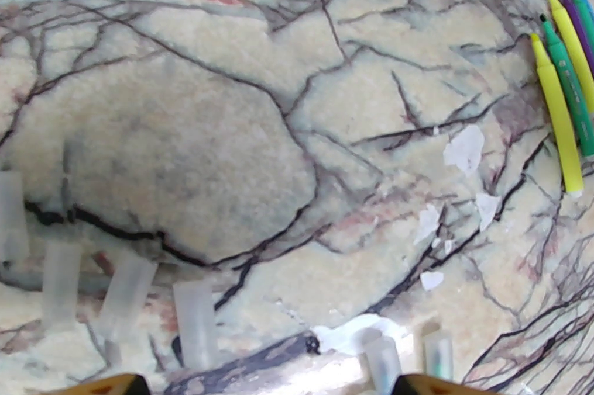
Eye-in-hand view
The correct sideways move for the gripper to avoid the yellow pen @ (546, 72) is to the left.
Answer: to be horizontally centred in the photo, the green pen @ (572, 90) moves left.
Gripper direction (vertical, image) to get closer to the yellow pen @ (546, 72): up.
